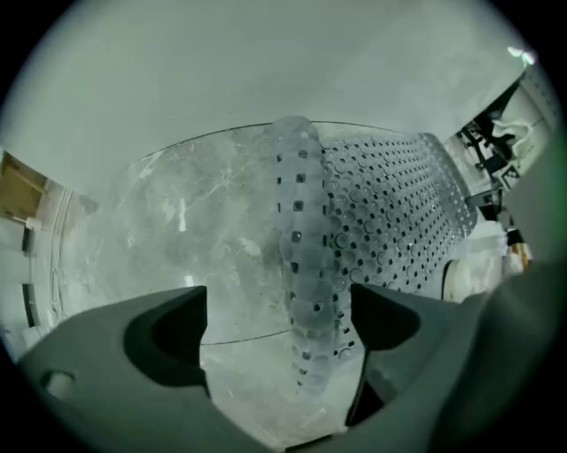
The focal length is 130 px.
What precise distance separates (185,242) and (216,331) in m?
0.13

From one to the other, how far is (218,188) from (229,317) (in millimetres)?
178

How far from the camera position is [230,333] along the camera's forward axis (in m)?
0.14

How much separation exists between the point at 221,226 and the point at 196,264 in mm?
62

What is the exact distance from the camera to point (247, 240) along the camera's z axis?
0.17m

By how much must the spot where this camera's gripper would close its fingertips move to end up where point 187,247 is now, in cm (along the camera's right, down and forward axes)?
(-13.9, -2.0, 4.8)

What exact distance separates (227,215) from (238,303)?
0.388 ft

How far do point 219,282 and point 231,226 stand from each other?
7.5cm

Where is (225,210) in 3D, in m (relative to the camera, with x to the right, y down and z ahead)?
(-0.082, -0.017, 0.178)

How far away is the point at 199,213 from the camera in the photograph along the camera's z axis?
172 millimetres

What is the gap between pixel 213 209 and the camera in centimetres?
17.6

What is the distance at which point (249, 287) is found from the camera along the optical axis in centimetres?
15.6

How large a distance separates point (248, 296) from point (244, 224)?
95 millimetres

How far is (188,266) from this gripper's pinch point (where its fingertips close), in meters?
0.14

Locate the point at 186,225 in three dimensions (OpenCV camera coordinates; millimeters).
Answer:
(-137, 4, 165)

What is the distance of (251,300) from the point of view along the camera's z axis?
0.499ft

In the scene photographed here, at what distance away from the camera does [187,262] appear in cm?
15.2

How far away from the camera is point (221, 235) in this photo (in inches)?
6.63

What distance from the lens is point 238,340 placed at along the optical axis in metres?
0.14

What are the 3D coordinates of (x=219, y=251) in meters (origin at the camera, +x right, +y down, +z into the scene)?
(-0.084, 0.038, 0.163)
